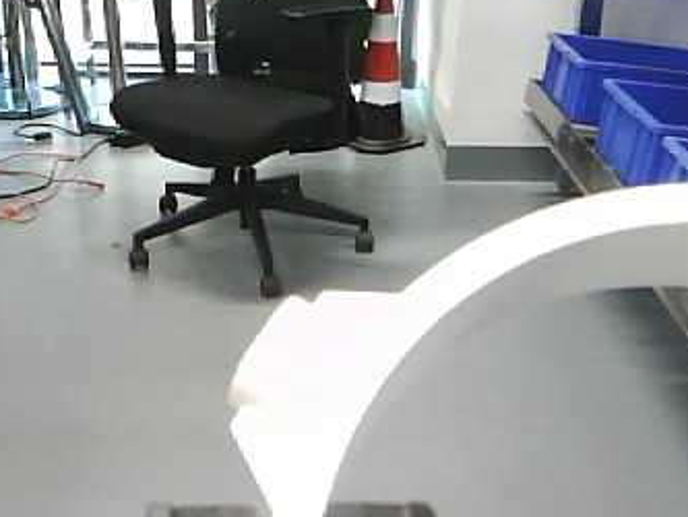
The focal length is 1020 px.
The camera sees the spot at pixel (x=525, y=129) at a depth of 334 centimetres.
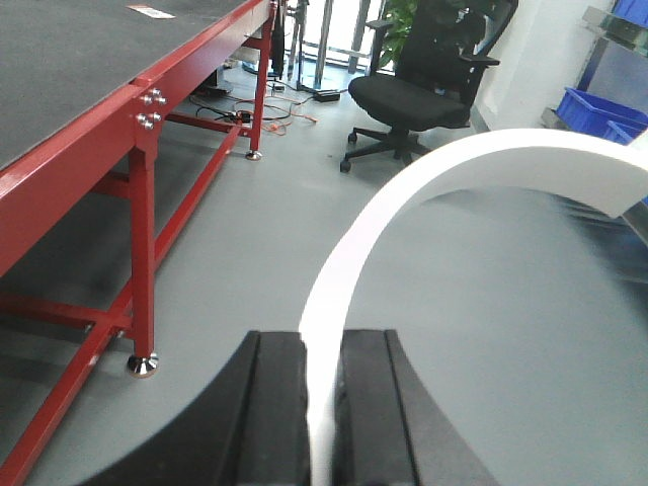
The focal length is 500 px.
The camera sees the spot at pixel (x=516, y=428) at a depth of 142 centimetres.
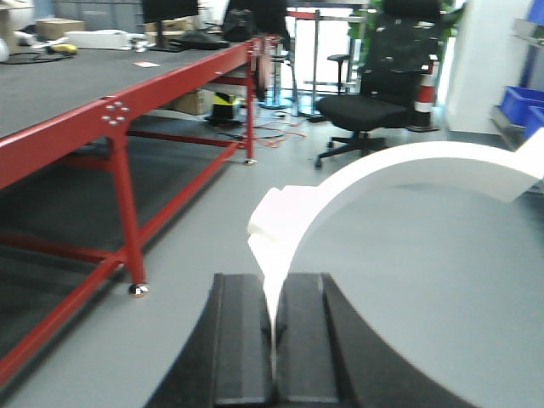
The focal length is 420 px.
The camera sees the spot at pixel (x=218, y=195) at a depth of 249 centimetres.
